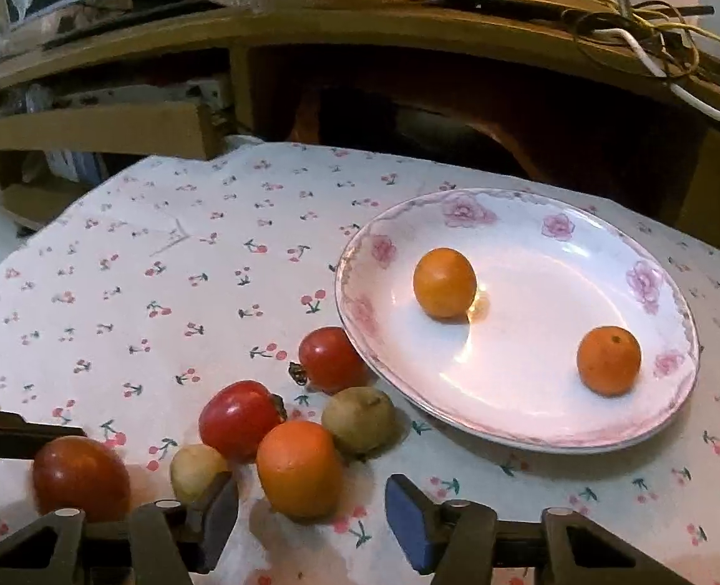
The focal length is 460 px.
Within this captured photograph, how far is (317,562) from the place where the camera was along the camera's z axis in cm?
14.5

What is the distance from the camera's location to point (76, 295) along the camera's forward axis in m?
0.27

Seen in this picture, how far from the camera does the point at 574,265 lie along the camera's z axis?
25.8 centimetres

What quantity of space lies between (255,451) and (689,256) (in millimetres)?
333

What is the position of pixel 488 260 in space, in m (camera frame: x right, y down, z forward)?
(0.075, -0.020, 0.265)

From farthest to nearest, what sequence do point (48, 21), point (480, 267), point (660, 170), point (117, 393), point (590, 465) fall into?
point (48, 21)
point (660, 170)
point (480, 267)
point (117, 393)
point (590, 465)

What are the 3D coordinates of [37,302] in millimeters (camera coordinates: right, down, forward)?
(-220, -2, 263)

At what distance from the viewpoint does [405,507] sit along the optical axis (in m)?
0.11

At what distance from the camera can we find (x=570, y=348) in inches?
8.41

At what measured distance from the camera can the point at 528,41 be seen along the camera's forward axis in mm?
286

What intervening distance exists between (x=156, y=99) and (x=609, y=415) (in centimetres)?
49.8

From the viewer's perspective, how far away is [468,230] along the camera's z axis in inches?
10.83

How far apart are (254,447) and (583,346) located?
150 millimetres

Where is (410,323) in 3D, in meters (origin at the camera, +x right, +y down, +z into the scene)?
(0.025, 0.015, 0.228)

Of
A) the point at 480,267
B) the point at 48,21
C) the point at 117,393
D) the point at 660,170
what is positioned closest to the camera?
the point at 117,393

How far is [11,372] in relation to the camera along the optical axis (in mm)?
215

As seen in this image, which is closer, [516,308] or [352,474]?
[352,474]

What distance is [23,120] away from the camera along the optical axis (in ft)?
1.71

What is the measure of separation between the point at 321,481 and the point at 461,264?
0.407ft

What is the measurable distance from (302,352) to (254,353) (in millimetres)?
38

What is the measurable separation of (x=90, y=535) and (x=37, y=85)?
686 mm

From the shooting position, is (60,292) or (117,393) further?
(60,292)

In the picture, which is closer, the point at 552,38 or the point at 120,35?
the point at 552,38
